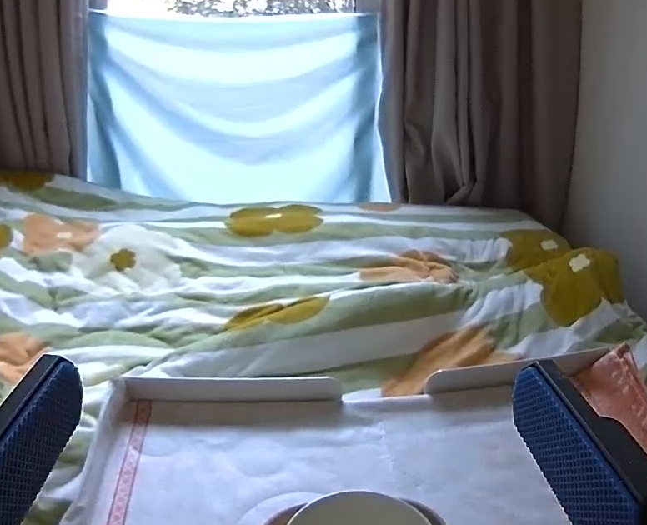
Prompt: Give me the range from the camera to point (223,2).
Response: 1.54 metres.

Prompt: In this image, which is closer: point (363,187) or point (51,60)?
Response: Point (51,60).

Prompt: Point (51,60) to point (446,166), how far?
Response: 1.32 metres.

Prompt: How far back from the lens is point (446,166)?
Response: 1.61 metres.

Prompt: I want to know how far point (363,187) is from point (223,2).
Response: 0.81 metres.

